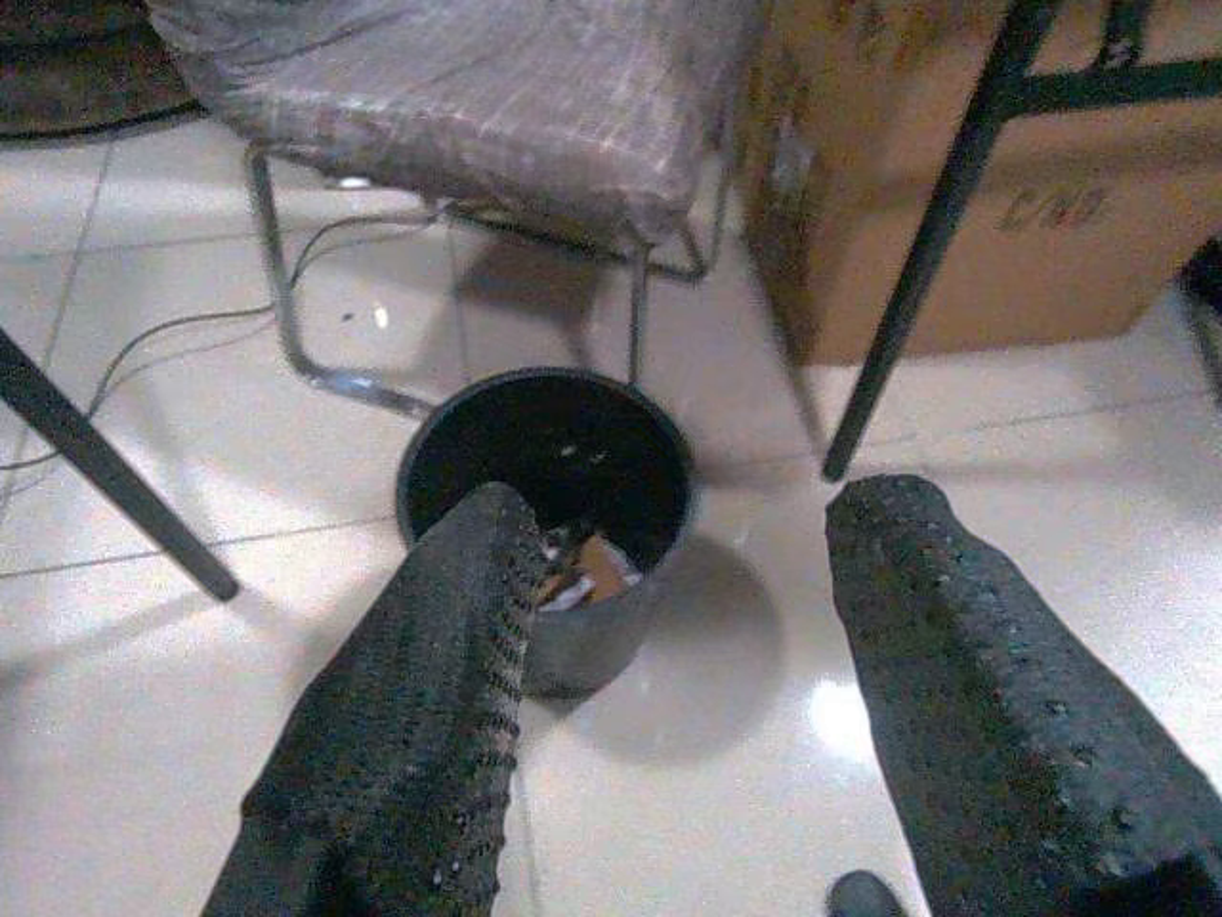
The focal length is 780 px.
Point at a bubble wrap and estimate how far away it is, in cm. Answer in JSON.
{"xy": [569, 109], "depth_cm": 62.5}
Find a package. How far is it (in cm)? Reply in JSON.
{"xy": [1093, 205], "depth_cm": 85.0}
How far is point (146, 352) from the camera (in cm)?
100.7
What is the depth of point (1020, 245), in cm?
88.8
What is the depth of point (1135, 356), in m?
1.057
